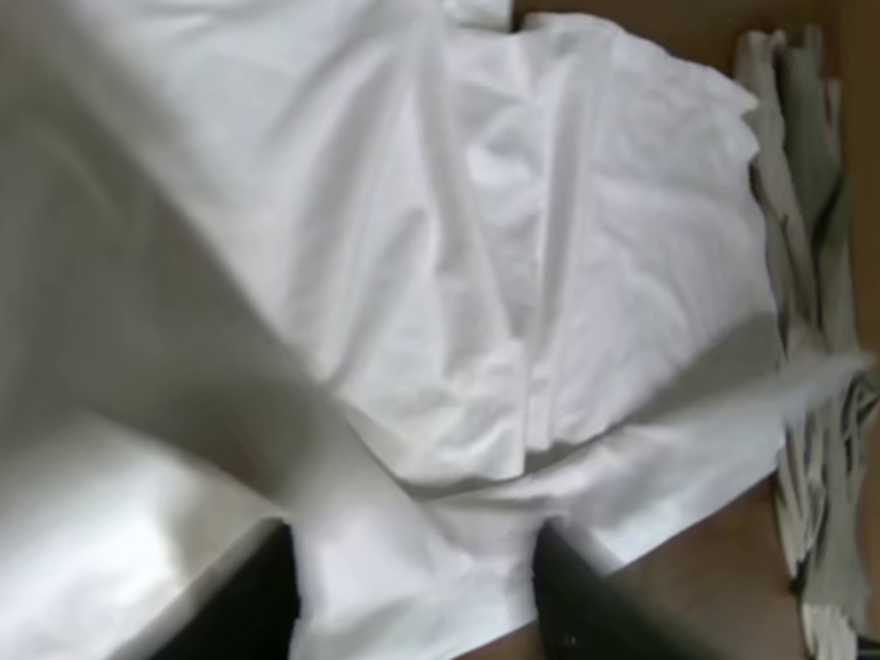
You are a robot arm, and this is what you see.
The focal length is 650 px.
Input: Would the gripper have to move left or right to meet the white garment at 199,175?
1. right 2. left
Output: 2
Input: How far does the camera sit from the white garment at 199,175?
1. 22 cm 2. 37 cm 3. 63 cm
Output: 1
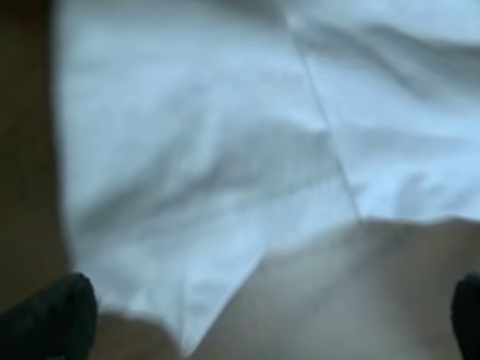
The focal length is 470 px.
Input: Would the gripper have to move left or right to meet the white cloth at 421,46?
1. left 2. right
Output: 2
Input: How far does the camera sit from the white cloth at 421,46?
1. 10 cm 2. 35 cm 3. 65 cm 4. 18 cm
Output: 4
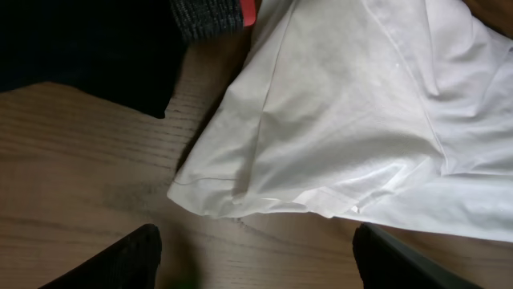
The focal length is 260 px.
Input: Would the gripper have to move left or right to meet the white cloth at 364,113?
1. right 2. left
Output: 1
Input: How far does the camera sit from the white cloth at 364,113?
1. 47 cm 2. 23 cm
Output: 2
